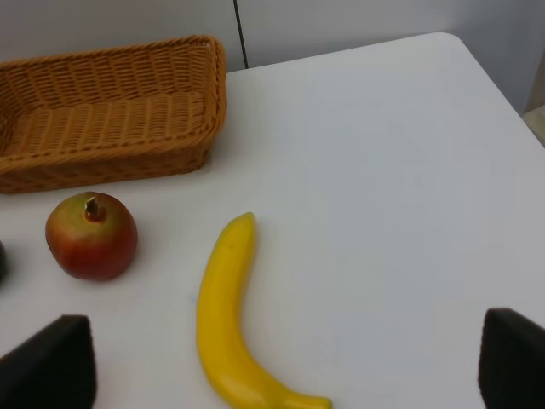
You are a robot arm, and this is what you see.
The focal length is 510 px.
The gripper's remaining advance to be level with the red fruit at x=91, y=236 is 10.7 in.
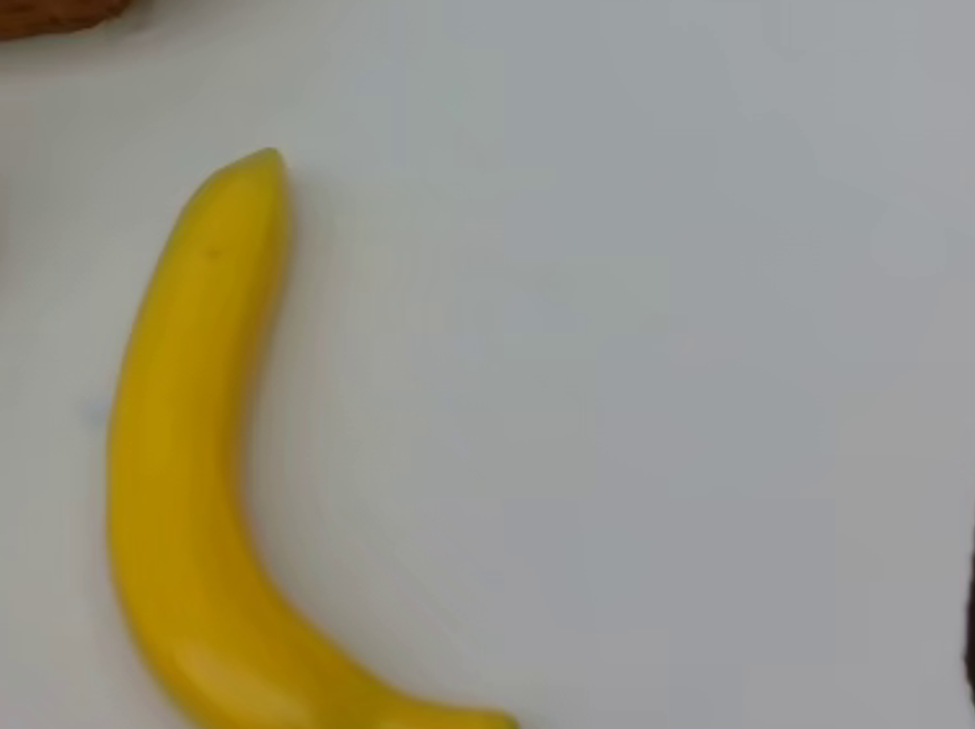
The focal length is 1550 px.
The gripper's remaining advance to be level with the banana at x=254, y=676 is 7.1 in.
